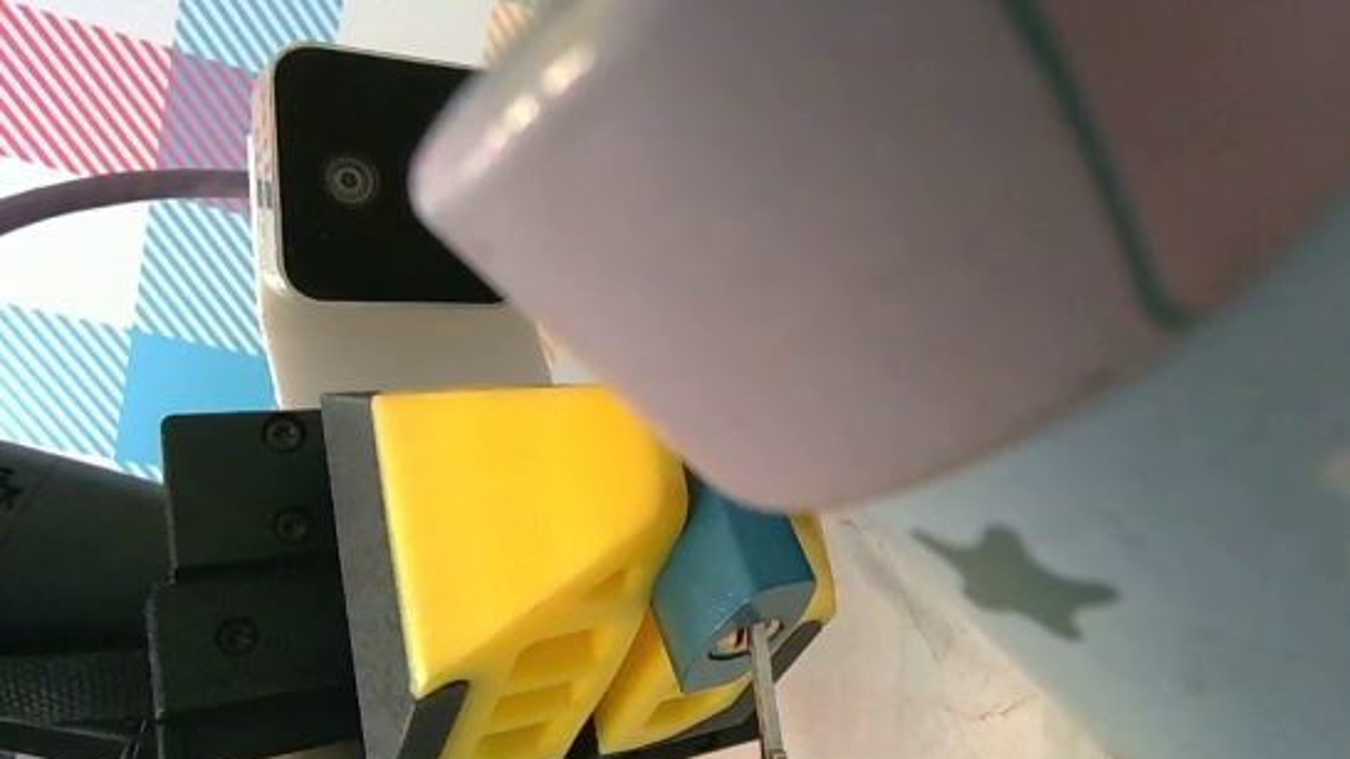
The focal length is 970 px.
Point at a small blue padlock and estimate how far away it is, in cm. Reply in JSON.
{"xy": [738, 572], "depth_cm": 9.6}
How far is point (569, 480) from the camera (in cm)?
10.0
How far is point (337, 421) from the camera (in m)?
0.124
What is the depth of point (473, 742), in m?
0.117
